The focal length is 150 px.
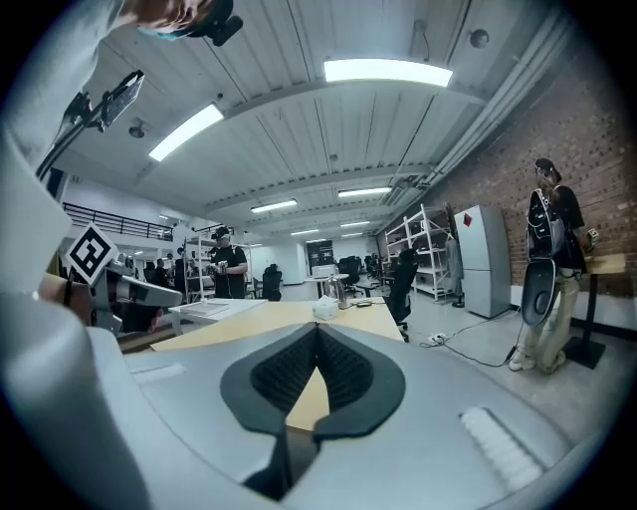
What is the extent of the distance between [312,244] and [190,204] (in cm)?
407.8

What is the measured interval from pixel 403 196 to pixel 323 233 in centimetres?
278.7

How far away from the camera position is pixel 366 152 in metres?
2.36

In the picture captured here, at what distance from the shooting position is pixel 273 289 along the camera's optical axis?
3081 millimetres

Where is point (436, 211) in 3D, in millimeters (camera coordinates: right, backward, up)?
(2608, -2781, 839)

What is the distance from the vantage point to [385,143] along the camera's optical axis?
211.6cm

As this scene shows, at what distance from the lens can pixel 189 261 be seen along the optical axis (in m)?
2.96

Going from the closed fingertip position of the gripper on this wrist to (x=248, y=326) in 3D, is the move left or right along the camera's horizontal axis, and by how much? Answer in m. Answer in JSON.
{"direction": "left", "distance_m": 0.387}

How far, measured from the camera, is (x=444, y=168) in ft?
7.06

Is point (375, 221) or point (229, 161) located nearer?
point (229, 161)

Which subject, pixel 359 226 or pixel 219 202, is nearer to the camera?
pixel 219 202

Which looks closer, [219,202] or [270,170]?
[270,170]

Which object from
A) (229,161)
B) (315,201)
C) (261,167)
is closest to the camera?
(229,161)

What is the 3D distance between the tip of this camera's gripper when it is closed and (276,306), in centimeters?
117.9

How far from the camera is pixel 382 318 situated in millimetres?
676

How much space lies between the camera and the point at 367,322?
662 mm

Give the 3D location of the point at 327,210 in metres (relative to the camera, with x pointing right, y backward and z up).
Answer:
(0.303, -4.701, 1.243)

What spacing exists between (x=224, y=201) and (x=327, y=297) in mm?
3794

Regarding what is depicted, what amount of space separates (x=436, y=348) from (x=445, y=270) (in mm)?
2111

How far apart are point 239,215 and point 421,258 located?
5.77m

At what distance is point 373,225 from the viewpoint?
16.522 ft

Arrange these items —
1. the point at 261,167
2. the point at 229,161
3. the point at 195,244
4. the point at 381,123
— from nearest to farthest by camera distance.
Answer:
the point at 381,123 → the point at 229,161 → the point at 261,167 → the point at 195,244

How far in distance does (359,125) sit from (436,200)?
2586mm

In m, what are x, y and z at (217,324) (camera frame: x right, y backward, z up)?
(-0.615, -0.762, -0.455)

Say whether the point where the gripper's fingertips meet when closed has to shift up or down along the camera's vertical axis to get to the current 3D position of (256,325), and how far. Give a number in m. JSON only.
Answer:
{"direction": "down", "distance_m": 0.375}

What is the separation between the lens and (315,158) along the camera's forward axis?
2446 millimetres

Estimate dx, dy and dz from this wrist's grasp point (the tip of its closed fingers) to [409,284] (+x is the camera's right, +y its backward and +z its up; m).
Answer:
(1.099, -1.515, -0.364)
